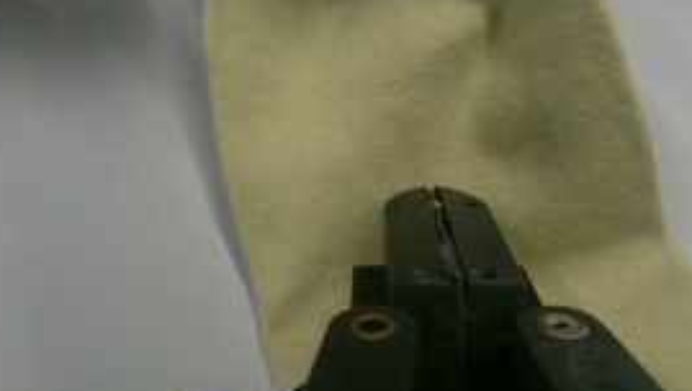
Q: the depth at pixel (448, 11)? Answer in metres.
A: 0.116m.
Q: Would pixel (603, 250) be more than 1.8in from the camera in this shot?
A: Yes.
